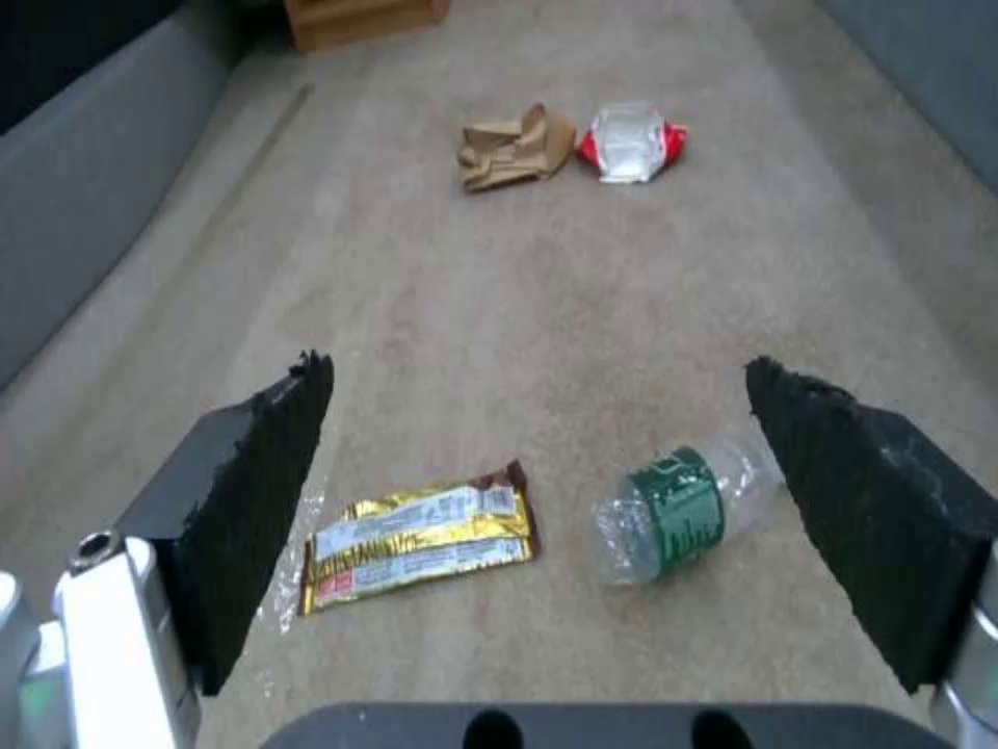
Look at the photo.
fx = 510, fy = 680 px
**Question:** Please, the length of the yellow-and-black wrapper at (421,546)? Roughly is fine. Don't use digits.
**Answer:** Twenty centimetres

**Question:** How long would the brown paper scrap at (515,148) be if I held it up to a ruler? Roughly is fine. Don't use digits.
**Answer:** Eighteen centimetres

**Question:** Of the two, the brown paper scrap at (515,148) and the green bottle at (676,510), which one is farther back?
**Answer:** The brown paper scrap

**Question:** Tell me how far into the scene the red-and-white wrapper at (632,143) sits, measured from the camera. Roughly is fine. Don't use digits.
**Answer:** Seventy centimetres

